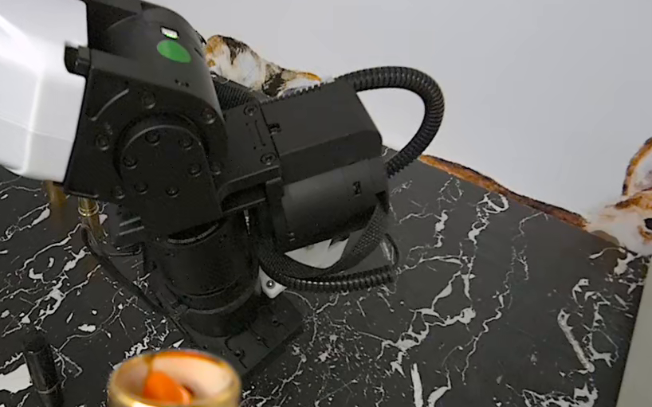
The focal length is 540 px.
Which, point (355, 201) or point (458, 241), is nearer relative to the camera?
point (355, 201)

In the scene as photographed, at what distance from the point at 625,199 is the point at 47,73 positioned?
0.615m

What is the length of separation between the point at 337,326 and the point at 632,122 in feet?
1.115

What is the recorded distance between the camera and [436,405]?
0.453 meters

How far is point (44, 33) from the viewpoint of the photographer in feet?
0.594

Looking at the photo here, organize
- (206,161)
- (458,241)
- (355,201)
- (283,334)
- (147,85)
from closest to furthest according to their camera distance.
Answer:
(147,85) → (206,161) → (355,201) → (283,334) → (458,241)

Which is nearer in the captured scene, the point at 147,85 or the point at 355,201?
the point at 147,85

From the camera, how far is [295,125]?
0.866 ft

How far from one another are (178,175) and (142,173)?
0.015 metres

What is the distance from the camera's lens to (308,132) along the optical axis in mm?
261

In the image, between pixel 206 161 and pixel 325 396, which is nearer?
pixel 206 161

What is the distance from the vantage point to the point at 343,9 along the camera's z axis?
0.675 m

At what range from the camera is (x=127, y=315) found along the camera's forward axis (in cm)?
44.5

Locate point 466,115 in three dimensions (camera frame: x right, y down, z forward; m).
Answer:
(0.144, -0.086, 0.674)

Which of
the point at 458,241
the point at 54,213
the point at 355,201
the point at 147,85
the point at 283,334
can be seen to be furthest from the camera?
the point at 458,241

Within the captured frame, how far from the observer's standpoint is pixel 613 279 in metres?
0.601

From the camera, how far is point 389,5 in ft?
2.143

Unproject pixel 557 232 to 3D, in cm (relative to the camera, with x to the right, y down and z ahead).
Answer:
(22.6, 3.4, 63.5)

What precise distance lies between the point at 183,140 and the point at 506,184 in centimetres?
54.5

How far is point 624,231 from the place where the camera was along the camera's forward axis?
0.664m

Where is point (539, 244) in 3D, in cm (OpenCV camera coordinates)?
(20.4, 4.5, 61.6)

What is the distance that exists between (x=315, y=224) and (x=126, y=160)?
103 mm

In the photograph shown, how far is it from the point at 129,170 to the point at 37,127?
0.037 meters
